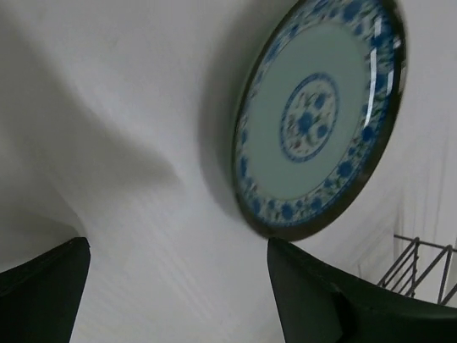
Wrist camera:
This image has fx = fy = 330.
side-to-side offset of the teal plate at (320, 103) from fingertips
3 inches to the right
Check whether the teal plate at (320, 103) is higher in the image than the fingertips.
yes
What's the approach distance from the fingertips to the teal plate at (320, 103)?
4 inches
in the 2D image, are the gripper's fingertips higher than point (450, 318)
yes
